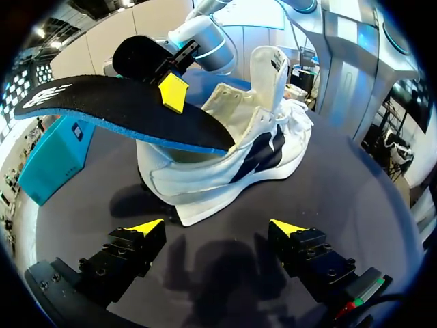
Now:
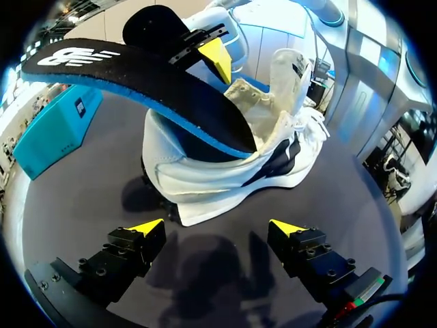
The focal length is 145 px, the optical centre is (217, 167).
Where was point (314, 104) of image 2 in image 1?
[305, 93]
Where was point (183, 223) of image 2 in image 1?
[183, 224]
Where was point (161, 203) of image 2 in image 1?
[162, 208]
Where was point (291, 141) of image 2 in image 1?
[273, 134]
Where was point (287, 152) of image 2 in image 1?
[271, 145]
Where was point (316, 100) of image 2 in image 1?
[307, 89]
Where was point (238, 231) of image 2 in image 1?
[237, 226]
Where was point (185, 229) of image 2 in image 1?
[186, 229]
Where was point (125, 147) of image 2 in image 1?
[123, 162]
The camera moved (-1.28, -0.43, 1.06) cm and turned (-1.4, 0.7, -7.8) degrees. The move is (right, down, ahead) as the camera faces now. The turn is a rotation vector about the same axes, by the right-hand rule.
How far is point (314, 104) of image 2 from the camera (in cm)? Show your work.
In image 1: (305, 93)
Lens distortion: too large to triangulate
Estimated depth ≈ 176.4 cm
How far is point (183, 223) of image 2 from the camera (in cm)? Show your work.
In image 1: (183, 224)
Lens distortion: too large to triangulate
Estimated depth ≈ 15.0 cm
